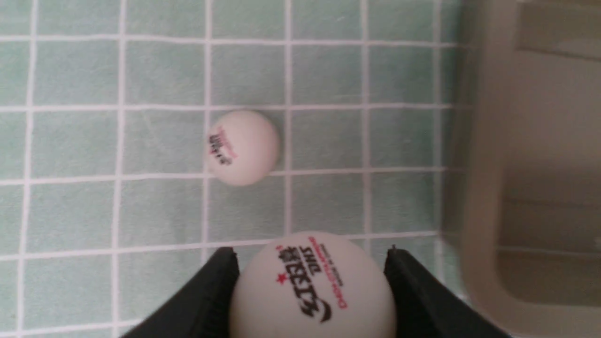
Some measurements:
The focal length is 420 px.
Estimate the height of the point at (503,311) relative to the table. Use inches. Roughly 3.4 inches
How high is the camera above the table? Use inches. Roughly 9.7 inches
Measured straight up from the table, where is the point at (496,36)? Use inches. Roughly 3.6 inches
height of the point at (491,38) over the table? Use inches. Roughly 3.6 inches
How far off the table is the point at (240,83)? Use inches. Roughly 0.0 inches
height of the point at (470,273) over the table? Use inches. Roughly 3.4 inches
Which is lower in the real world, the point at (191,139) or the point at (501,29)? The point at (191,139)
